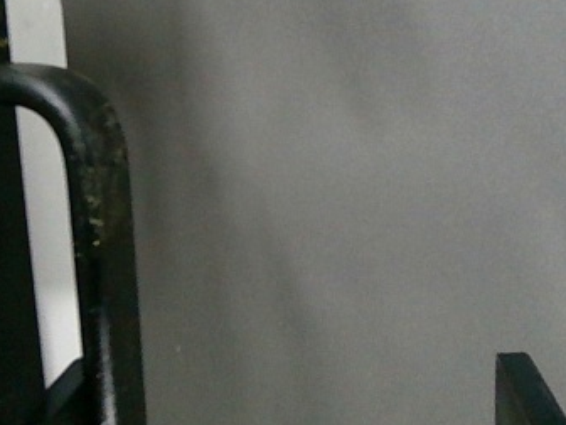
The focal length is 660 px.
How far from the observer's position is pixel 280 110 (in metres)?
0.275

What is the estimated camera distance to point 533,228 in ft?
0.843

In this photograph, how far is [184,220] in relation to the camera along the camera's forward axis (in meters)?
0.302

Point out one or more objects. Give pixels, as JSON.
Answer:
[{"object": "black wire handle", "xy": [100, 295]}]

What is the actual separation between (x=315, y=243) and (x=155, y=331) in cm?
9.2

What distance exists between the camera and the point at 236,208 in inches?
11.55

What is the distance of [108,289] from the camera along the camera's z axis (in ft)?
0.422

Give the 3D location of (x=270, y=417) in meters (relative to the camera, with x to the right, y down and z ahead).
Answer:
(-0.005, 0.095, 0.317)

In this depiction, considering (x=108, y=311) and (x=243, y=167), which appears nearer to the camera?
(x=108, y=311)

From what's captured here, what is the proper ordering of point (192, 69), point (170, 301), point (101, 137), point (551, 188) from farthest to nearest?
point (170, 301)
point (192, 69)
point (551, 188)
point (101, 137)

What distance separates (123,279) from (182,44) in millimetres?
171

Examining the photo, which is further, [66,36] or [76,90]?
[66,36]

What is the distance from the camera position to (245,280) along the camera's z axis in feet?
0.990

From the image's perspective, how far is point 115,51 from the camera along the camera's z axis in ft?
0.953

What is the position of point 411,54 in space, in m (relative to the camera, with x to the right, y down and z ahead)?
(0.051, -0.063, 0.253)

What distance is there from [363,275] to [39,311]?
151 mm

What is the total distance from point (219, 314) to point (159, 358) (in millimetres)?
41

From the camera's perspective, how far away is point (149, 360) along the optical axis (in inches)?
12.93
